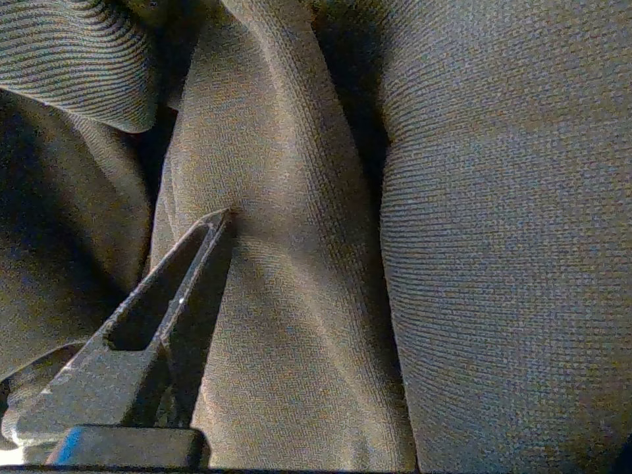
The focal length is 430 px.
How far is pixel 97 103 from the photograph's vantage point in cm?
13.2

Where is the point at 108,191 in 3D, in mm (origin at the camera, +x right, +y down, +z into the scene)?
(-101, -22, 215)

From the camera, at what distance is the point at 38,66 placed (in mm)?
117

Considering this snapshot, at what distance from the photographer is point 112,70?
4.91 inches

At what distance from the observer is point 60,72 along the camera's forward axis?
121 mm

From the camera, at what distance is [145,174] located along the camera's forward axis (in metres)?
0.204

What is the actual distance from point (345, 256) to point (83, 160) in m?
0.166

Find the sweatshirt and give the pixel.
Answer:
(519, 231)

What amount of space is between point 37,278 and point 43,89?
11.7 centimetres

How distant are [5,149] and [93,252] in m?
0.059

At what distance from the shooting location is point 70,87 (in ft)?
0.410

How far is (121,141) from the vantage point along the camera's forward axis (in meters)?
0.188

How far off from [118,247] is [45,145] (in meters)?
0.058

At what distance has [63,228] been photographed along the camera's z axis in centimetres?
21.4

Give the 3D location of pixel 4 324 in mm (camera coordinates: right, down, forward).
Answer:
(-143, 41, 206)
